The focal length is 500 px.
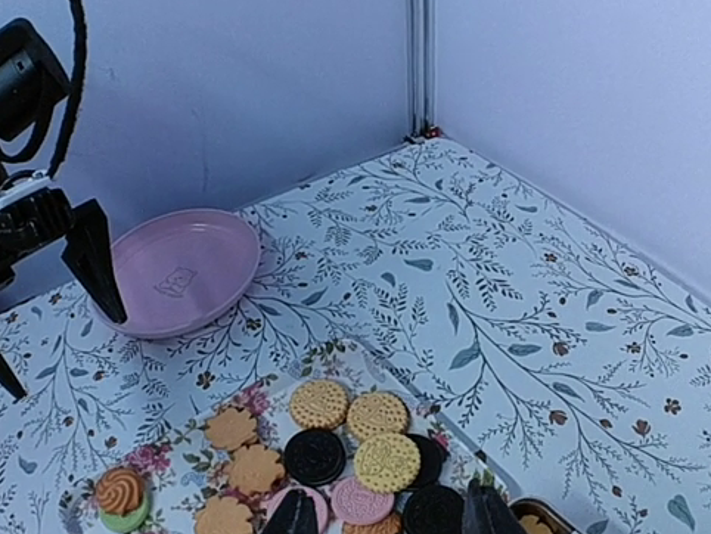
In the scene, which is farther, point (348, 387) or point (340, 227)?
point (340, 227)

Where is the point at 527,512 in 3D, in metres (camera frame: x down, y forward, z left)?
(0.159, 0.284, -0.108)

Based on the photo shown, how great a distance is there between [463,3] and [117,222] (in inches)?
21.74

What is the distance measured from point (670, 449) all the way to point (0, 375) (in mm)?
487

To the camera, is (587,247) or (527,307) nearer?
(527,307)

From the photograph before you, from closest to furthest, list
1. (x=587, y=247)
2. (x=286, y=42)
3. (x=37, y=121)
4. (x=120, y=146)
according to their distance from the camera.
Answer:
1. (x=37, y=121)
2. (x=587, y=247)
3. (x=120, y=146)
4. (x=286, y=42)

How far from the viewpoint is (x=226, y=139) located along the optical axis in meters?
0.648

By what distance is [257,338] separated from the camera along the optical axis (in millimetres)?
469

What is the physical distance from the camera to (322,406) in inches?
15.34

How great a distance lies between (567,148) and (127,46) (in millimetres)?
542

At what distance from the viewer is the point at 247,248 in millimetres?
541

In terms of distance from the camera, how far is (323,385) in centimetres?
40.4

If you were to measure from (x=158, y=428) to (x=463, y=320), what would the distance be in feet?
0.964

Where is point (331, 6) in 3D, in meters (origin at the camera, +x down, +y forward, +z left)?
(-0.348, 0.613, 0.036)

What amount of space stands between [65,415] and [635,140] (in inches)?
25.28

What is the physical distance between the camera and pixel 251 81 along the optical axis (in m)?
0.620

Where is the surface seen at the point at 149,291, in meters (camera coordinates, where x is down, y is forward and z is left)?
(0.027, 0.521, 0.226)

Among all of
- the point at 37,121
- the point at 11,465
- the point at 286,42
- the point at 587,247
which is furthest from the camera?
the point at 286,42

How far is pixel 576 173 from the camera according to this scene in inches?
22.44

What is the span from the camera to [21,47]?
259 millimetres

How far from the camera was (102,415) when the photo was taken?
407 mm

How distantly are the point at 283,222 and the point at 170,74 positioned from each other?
0.233 m
